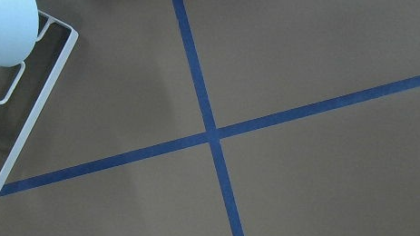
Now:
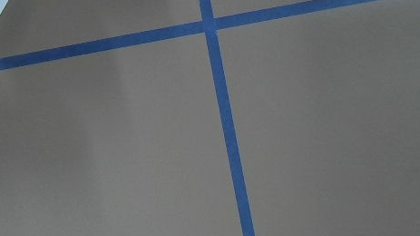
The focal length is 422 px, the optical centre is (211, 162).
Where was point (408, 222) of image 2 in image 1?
out of view
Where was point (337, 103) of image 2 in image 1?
[337, 199]
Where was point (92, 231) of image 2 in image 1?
out of view
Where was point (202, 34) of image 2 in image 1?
[207, 144]
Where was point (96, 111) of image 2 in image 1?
[115, 220]
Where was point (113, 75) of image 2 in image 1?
[129, 187]
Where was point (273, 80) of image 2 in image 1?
[275, 181]
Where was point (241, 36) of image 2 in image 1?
[243, 143]
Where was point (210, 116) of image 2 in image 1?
[219, 218]
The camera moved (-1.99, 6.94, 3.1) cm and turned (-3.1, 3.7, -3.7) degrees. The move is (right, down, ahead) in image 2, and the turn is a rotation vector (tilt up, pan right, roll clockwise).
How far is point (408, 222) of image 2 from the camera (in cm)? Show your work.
Match in image 1: out of view, so can't triangulate
Depth by eye ≈ 36.4 cm
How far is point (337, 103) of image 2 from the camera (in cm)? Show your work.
Match in image 1: (337, 199)
Lens distortion: small
With the camera's turn undone = (337, 199) rotated by (3.1, -3.7, 3.7) degrees = (306, 183)
Shift in y = 183 - 103 = 80 px
Pixels from centre = 183 - 162 = 21 px
Depth = (focal length × move down - pixels from centre × move ahead) / shift = (422 × 6.94 - 21 × 3.1) / 80 = (2928.68 - 65.1) / 80 = 2863.58 / 80 = 35.8 cm
